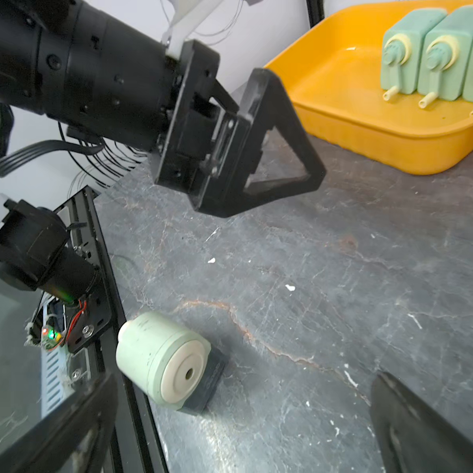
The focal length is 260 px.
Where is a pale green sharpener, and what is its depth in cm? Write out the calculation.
Pixel: (401, 45)
Edges: (383, 41), (420, 57)
Span in pixels = √((420 − 383)² + (57 − 41)²) = 40 px
Real span ≈ 5.2 cm
Distance from the camera = focal length × real span / span in pixels = 260 × 5.2 / 40 = 33.8 cm
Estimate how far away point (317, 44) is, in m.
0.50
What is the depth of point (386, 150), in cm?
30.5
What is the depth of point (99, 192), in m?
0.66
